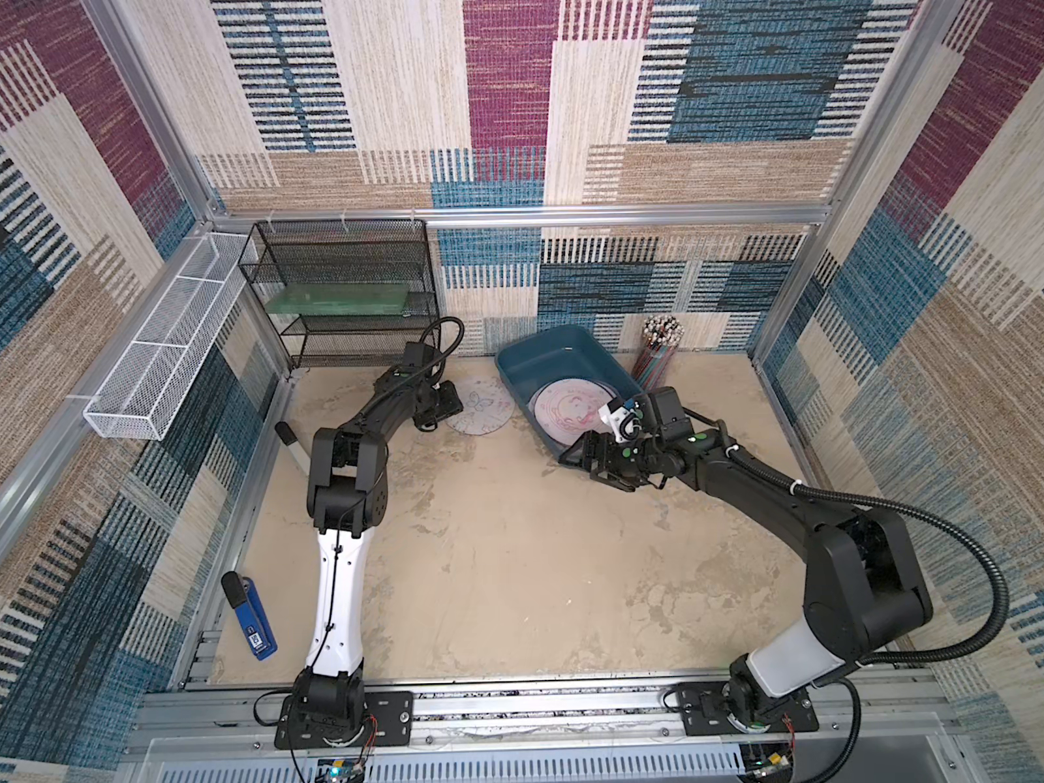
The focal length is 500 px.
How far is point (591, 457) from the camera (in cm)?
78.6
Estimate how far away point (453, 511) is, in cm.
97.4
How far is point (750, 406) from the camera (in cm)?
115.9
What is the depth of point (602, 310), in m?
1.185
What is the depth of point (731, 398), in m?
1.151
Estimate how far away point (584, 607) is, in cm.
85.8
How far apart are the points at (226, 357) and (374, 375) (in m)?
0.318
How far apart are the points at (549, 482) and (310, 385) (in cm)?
63.0
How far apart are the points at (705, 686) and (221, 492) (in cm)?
94.3
